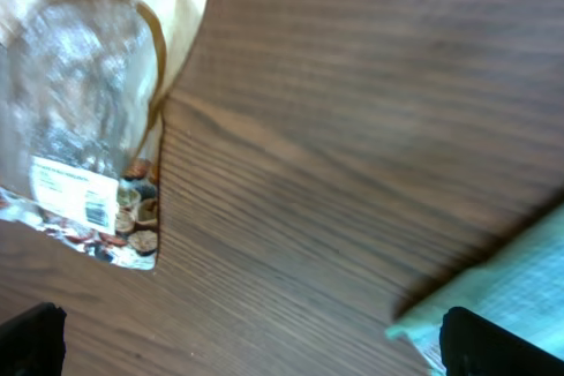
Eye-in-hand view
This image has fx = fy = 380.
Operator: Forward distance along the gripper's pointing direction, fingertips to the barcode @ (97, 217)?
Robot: About 118 mm
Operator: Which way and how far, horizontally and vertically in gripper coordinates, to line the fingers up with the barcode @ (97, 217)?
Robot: Left 97 mm, down 35 mm
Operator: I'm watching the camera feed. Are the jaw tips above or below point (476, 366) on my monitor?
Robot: Above
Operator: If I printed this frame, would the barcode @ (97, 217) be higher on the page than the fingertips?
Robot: Yes
